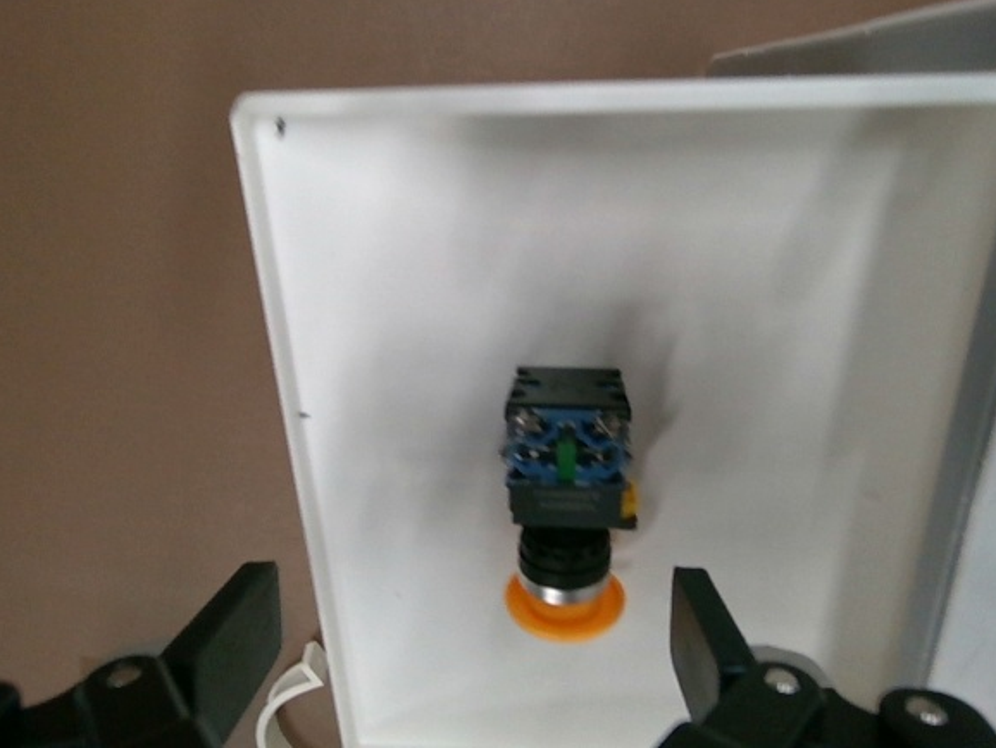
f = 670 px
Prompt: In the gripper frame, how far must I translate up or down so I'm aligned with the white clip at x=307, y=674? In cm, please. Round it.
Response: Down by 24 cm

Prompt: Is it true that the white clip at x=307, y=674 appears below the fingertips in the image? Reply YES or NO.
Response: YES

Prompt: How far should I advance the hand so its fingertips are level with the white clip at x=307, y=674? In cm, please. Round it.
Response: 32 cm

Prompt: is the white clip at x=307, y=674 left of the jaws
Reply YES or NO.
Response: YES

